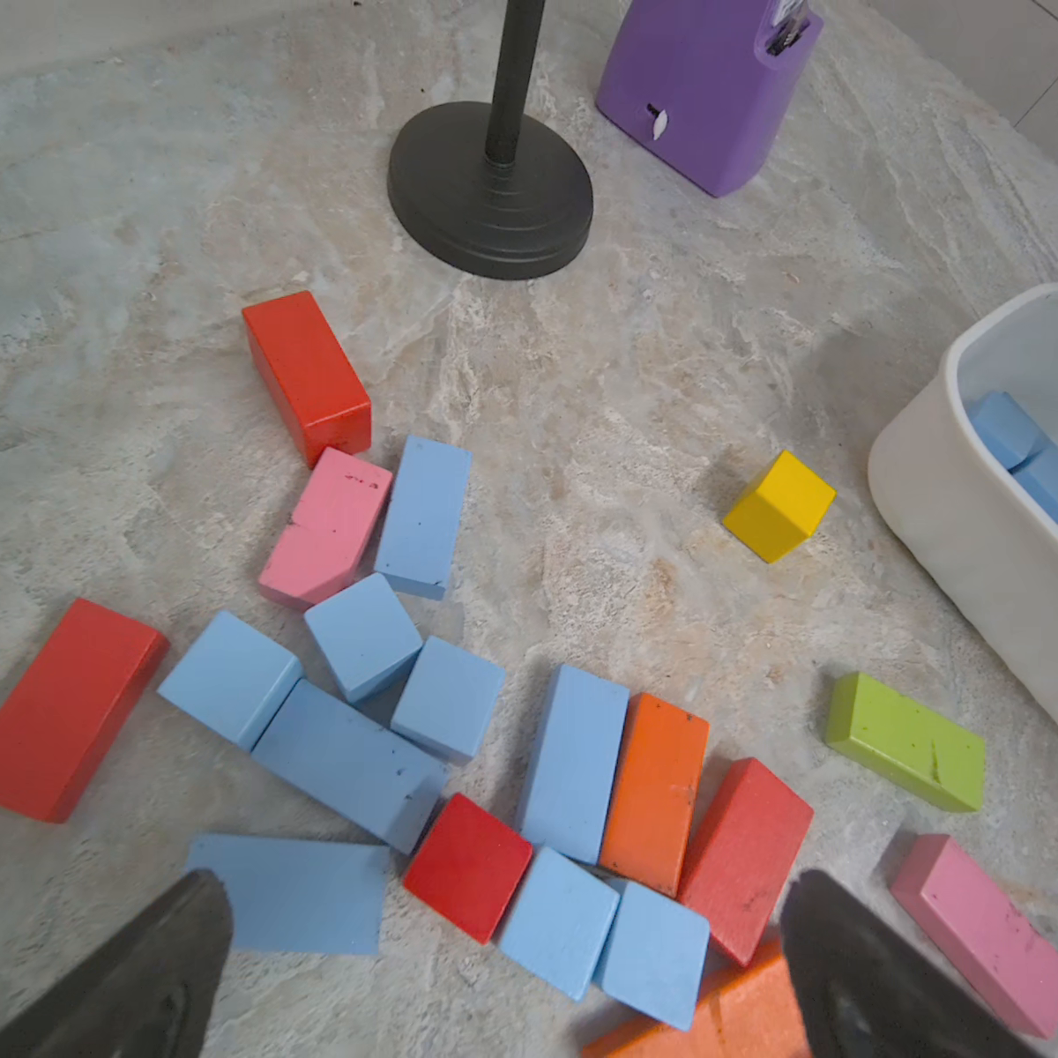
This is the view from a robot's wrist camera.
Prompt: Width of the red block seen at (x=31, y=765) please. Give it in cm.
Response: 3.1 cm.

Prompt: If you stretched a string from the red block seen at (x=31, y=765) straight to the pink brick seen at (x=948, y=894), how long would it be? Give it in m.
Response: 0.307 m.

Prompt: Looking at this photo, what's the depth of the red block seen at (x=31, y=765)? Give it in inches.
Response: 6.8 in.

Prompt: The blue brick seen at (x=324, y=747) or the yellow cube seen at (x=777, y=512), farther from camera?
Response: The yellow cube.

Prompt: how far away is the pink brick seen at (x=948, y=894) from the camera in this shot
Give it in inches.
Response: 8.4 in.

